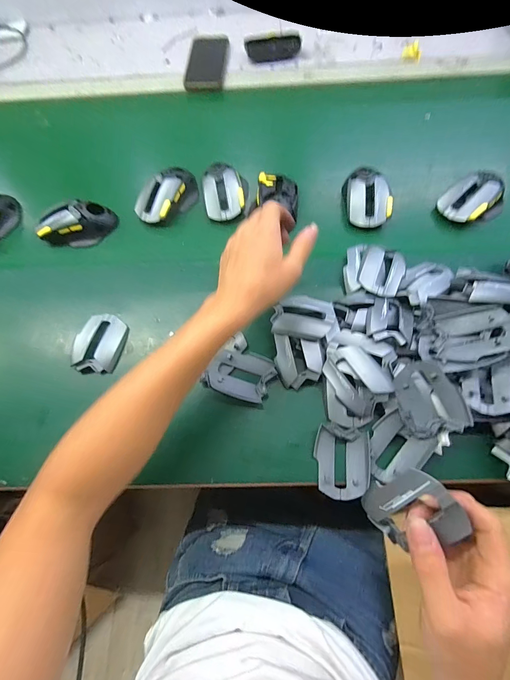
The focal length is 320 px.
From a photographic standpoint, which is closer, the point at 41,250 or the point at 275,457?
the point at 275,457

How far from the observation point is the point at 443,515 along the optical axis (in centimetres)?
22.7

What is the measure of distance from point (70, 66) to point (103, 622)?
4.371ft

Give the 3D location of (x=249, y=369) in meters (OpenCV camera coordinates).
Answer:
(-0.007, 0.038, 0.414)

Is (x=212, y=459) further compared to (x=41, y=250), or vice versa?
(x=41, y=250)

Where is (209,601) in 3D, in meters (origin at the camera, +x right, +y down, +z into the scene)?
(-0.056, 0.318, 0.388)

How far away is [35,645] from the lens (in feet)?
0.63

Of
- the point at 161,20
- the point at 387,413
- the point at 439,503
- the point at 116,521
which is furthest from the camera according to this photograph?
the point at 116,521

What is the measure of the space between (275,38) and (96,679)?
152.7 centimetres

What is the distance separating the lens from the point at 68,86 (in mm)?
622

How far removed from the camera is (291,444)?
38.0 cm

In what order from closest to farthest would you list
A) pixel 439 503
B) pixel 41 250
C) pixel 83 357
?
pixel 439 503 → pixel 83 357 → pixel 41 250

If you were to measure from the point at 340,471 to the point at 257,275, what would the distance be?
9.49 inches

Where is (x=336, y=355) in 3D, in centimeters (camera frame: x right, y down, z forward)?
(9.8, 1.8, 38.4)

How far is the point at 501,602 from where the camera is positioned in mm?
208

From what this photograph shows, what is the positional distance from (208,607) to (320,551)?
0.543 ft

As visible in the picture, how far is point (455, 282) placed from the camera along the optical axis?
417 mm

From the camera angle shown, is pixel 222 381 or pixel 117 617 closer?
pixel 222 381

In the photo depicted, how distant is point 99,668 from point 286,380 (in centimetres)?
99.7

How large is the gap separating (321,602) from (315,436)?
0.22 metres

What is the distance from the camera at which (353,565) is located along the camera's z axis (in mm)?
443

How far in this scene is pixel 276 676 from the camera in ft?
0.99

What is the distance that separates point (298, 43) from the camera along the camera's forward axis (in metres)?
0.62
